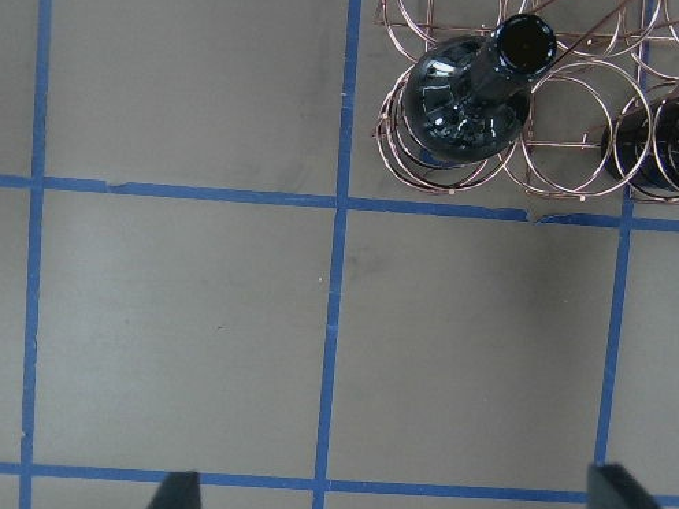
Measured from the camera, point x=26, y=342 is 522 mm away.
A straight line from point x=169, y=423 to point x=26, y=342 would be 134 mm long.
A string stretched from point x=639, y=3 to point x=307, y=3 would measure 270 mm.
As the crow flies, point x=256, y=453 to point x=612, y=367 is 311 mm.
The z-distance from the camera to point x=612, y=367 is 537 mm.
